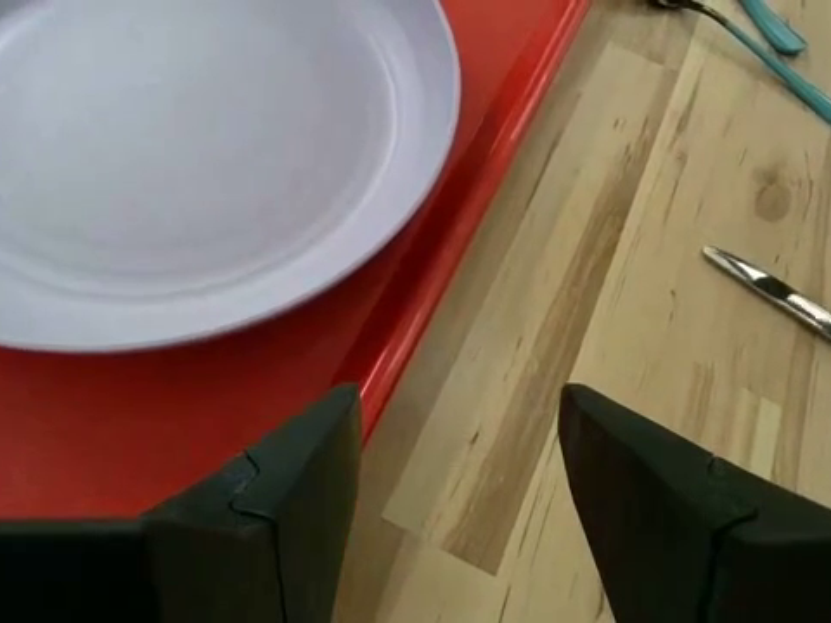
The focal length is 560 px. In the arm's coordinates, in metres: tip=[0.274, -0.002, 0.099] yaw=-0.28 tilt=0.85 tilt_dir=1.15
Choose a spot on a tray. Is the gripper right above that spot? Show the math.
Tray: at (11, 435)
Going straight down, the gripper lands at: (401, 505)
Gap right in the picture ≈ -0.132 m
Gap up in the picture ≈ 0.017 m
Picture right, in the arm's axes = (cos(yaw), sin(yaw)) = (cos(-0.28), sin(-0.28)) = (0.961, -0.276)
Picture up, in the arm's axes = (-sin(yaw), cos(yaw)) = (0.276, 0.961)
Move = gap right × picture right + gap up × picture up = -0.132 × (0.961, -0.276) + 0.017 × (0.276, 0.961) = (-0.122, 0.053) m
New position = tip + move = (0.274, -0.002) + (-0.122, 0.053) = (0.152, 0.051) m
Length of the move = √((-0.122)² + 0.053²) = 0.133 m
Lined up (within 0.02 m)? 0.133 ≥ 0.02, so no
